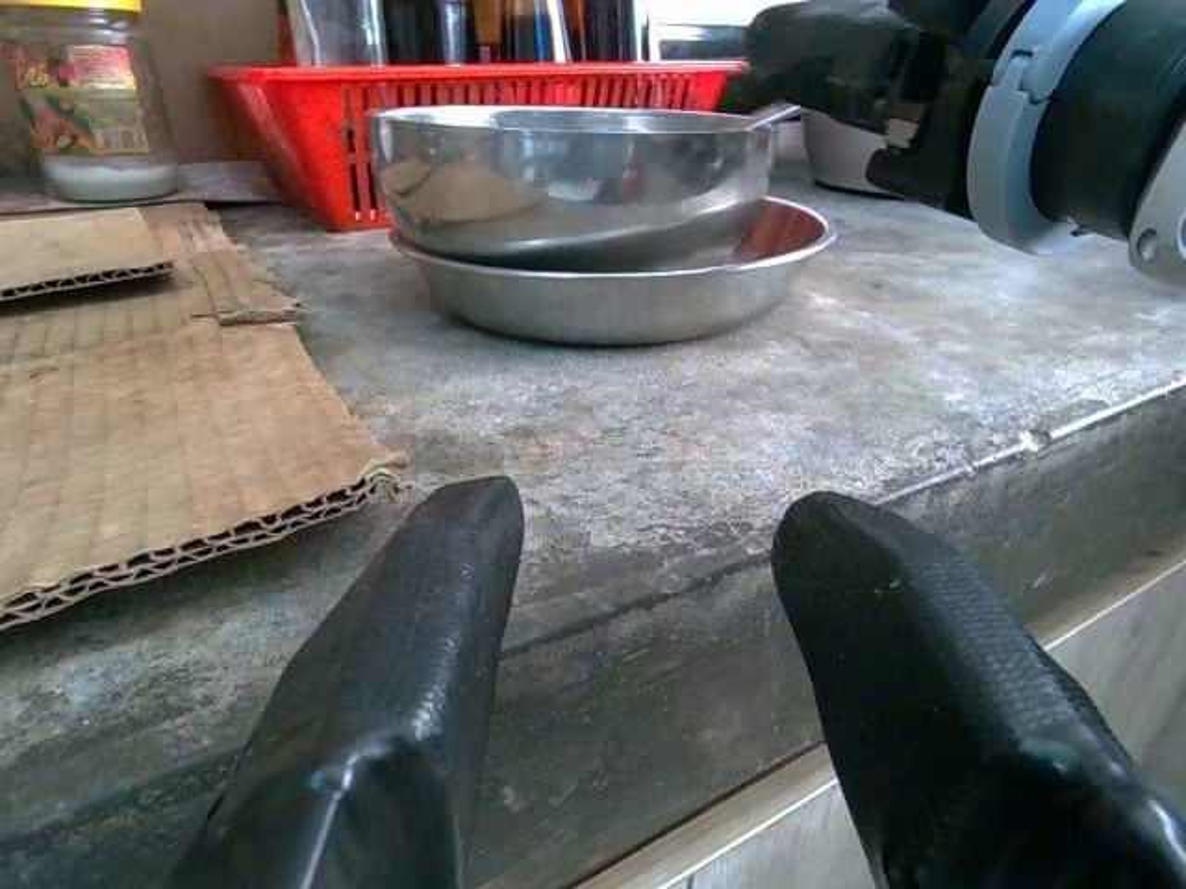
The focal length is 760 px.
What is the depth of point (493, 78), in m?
0.41
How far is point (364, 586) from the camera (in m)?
0.08
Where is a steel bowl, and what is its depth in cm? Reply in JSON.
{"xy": [484, 184], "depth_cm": 22.3}
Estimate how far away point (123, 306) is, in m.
0.27
